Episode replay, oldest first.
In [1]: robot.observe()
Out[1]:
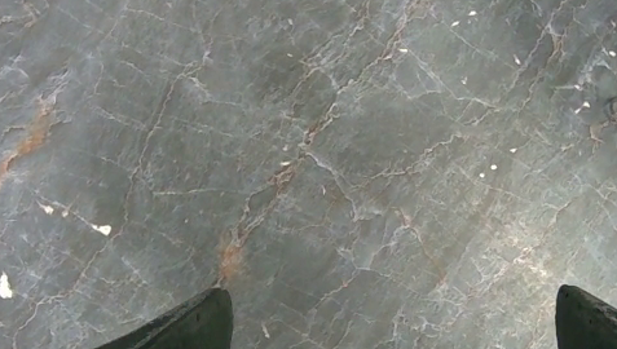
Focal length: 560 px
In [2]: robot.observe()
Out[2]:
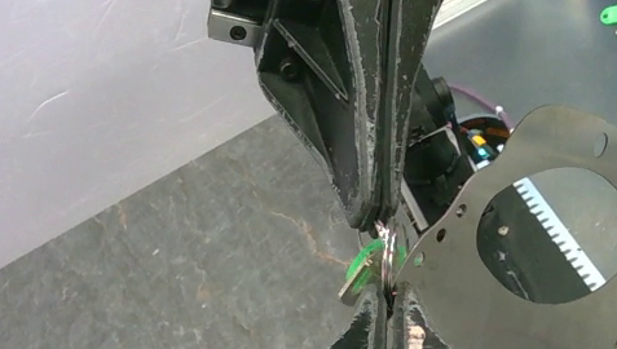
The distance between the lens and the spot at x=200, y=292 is 69.7 cm.
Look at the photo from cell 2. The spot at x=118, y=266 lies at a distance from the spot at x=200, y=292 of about 17.0 cm.
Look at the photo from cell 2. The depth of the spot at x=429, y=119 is 53.8 cm.
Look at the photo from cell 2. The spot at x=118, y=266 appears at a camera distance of 80.7 cm.
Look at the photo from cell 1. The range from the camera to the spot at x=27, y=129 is 26.7 cm.
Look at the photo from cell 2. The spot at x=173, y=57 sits 83.3 cm from the camera.
